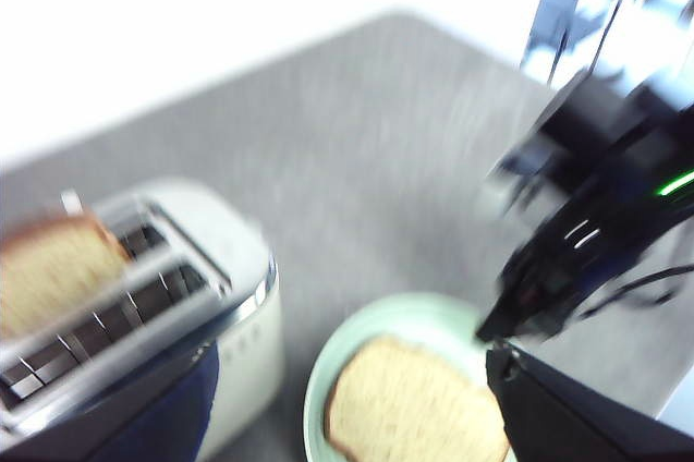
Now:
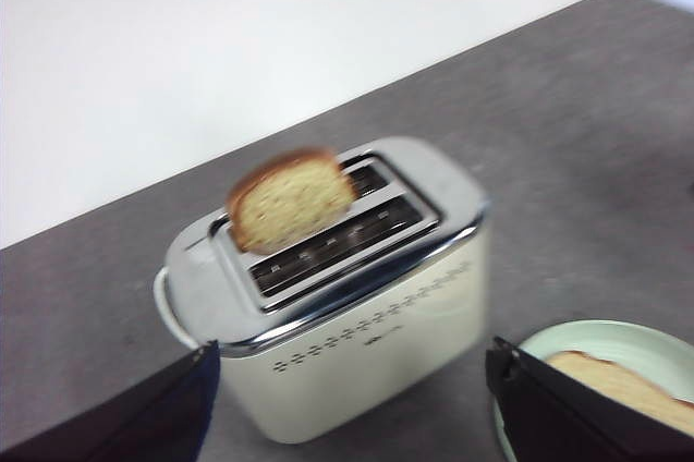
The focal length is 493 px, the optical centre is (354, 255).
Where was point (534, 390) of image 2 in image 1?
on the gripper
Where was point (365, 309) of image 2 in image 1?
hidden
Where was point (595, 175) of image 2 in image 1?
[386, 200]
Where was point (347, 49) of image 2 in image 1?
[125, 59]
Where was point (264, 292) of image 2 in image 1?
[10, 399]
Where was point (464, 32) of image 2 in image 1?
[258, 45]
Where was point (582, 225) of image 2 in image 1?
[377, 250]
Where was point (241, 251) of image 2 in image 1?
out of view
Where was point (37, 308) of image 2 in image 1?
out of view
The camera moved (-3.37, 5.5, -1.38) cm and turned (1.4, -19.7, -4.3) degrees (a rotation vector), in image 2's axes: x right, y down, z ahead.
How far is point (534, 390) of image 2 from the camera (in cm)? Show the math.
Same point in image 1: it moves with the camera, so can't triangulate
Depth by eye ≈ 10.5 cm
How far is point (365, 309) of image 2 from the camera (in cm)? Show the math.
Same point in image 1: hidden, so can't triangulate
Depth by eye ≈ 34.9 cm
